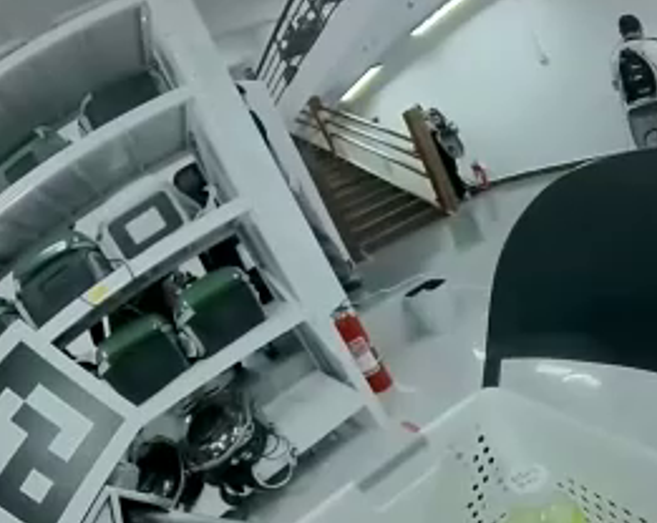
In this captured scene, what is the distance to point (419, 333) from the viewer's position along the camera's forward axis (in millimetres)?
2185

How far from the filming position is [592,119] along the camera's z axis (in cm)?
357.4

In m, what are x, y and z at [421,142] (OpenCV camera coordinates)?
(0.960, -1.344, 4.290)

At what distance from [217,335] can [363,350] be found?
0.689 meters

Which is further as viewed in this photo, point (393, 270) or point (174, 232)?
point (393, 270)

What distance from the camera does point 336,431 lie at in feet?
5.342

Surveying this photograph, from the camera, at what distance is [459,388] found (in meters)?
1.478

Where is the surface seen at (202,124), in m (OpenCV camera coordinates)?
(-0.516, -0.571, 1.667)

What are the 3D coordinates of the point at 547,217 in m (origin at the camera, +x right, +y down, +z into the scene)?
(0.204, -0.054, 0.341)

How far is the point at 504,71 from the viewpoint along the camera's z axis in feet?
14.212

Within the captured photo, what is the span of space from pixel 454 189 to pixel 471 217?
2.168 ft

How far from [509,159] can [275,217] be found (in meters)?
4.032

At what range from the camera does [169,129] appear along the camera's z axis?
151.3 cm

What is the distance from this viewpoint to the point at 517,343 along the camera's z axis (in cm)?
37.2

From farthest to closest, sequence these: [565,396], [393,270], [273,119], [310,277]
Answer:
1. [273,119]
2. [393,270]
3. [310,277]
4. [565,396]

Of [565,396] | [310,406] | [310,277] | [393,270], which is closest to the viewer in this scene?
[565,396]

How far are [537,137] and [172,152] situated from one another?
408.4cm

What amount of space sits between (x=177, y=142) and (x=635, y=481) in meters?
1.859

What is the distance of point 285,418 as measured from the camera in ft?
5.372

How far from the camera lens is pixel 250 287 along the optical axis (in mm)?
1461

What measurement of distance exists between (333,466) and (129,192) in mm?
1254

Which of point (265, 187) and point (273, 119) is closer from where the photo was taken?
point (265, 187)

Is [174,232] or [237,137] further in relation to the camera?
[237,137]
